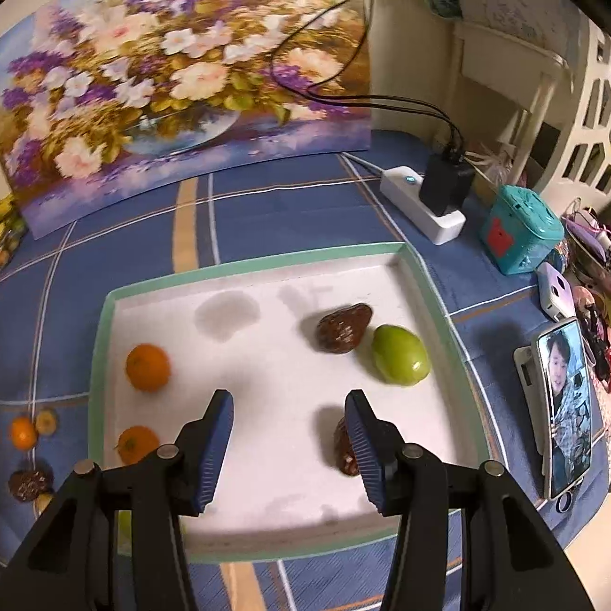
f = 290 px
Say the power strip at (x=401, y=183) is blown rightward. Does it drift toward the middle or the edge of the image?
Answer:
the edge
If a radar at the camera scanned the scene, which of the green fruit at (x=401, y=359) or the power strip would give the shorter echo delay?
Answer:
the green fruit
A laser rangefinder at the camera fires one pulse that strikes both the power strip and the green fruit at (x=401, y=359). Does the reflection off the power strip come back later?
Answer:
yes
